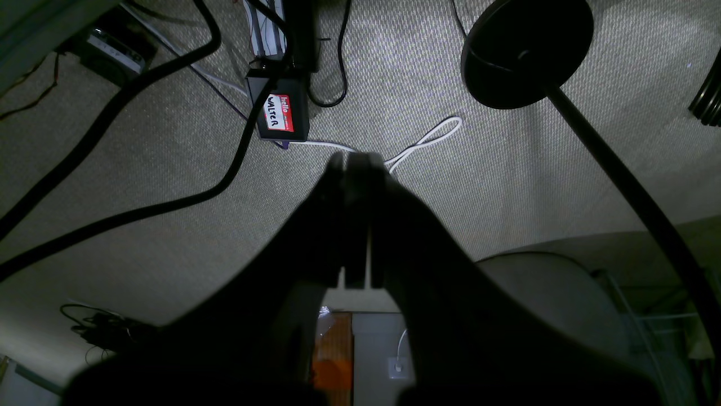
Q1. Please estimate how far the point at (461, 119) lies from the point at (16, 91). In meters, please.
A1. 0.895 m

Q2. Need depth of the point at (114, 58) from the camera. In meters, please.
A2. 0.533 m

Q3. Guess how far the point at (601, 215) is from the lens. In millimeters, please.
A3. 919 mm

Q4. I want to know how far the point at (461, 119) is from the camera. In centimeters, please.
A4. 66.1 cm

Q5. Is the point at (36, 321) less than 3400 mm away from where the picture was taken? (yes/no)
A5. yes

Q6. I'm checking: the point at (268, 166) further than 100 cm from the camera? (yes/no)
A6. no

